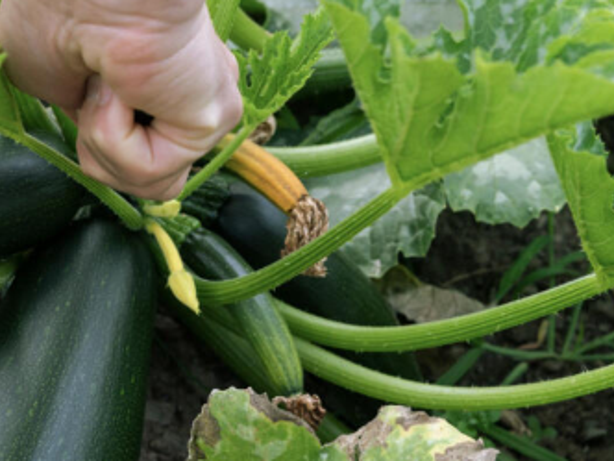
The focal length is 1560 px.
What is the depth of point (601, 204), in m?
0.717
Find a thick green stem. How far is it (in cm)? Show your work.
Pixel: (441, 326)
Endpoints: (296, 334), (603, 289)
Size in pixels = √((603 - 296)² + (334 - 289)²) = 310 px
Real size ≈ 16.3 cm
Distance = focal length × real size / size in pixels = 1560 × 16.3 / 310 = 82.0 cm
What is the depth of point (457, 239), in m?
1.112
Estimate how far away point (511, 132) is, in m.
0.639
